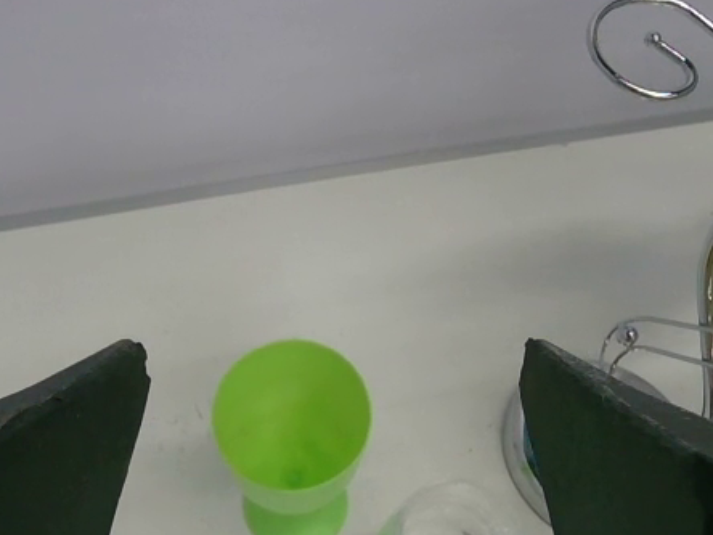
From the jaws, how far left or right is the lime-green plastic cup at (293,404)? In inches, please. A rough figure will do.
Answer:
1 to the left
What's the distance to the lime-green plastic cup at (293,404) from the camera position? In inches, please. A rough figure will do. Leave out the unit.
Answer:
15
